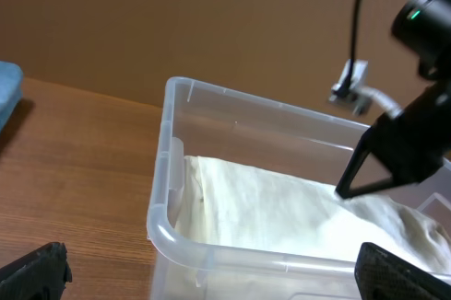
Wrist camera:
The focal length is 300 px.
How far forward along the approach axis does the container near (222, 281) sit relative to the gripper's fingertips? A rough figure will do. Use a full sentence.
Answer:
The remaining forward travel before the fingers are even with the container near (222, 281) is 0.05 m.
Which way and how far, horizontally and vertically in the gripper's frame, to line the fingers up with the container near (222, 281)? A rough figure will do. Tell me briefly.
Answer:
It's 0.01 m right and 0.07 m down.
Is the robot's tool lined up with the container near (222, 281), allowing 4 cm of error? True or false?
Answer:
False
